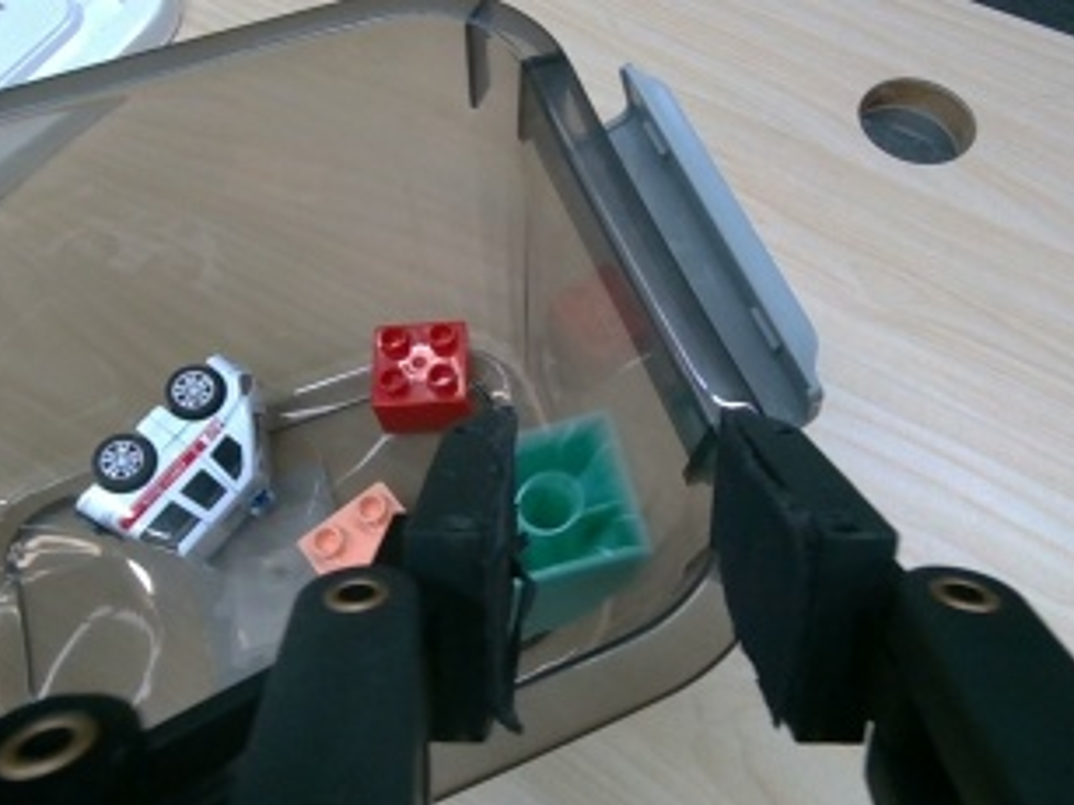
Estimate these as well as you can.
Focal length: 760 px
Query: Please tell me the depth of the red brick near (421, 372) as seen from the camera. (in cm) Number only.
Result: 25.5
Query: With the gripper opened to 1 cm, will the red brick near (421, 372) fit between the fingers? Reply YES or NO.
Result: NO.
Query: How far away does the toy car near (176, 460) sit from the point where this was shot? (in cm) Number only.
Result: 22.2
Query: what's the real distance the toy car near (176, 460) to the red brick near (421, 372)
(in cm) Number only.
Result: 7.9
